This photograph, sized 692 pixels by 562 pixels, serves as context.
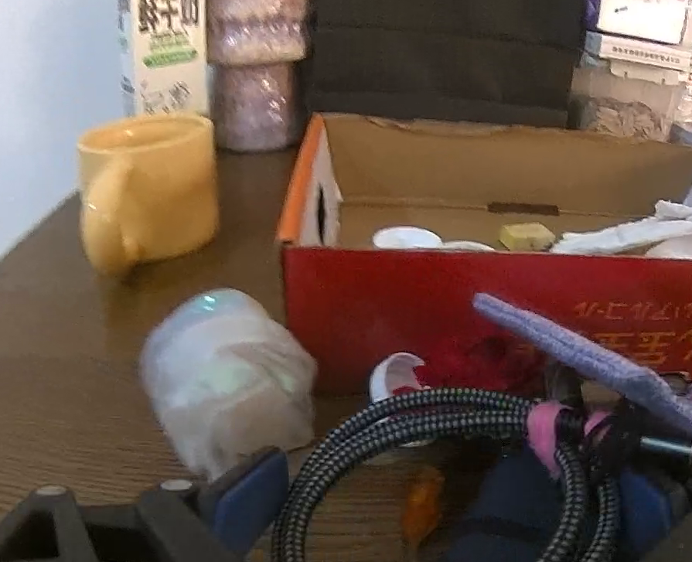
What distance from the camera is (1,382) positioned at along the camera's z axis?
0.843 ft

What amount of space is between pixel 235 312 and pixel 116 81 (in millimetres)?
601

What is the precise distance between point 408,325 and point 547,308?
0.057 meters

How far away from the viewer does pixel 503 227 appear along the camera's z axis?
38.6 cm

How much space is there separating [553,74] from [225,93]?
0.333 meters

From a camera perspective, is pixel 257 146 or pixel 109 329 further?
pixel 257 146

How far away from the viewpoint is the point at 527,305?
0.741ft

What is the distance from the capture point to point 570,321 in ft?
0.752

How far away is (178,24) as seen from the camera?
48.6cm

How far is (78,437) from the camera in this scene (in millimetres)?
226

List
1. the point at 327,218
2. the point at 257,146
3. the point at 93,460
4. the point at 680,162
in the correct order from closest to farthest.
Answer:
the point at 93,460 < the point at 327,218 < the point at 680,162 < the point at 257,146

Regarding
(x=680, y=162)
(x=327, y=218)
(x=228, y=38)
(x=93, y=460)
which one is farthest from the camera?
(x=228, y=38)

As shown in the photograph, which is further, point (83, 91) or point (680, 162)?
point (83, 91)

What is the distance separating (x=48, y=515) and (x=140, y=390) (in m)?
0.178

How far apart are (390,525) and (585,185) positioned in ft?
1.135

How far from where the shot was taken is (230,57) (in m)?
0.533

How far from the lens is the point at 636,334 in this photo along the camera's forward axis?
233 mm

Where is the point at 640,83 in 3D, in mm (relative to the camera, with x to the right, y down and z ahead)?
(294, -209, 514)

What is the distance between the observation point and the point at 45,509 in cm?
8.3

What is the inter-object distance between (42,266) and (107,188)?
0.104 meters

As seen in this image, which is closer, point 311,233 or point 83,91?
point 311,233

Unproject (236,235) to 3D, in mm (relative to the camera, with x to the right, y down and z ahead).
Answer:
(-78, -32, 406)

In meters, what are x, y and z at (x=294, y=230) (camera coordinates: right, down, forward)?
(-0.021, -0.020, 0.231)
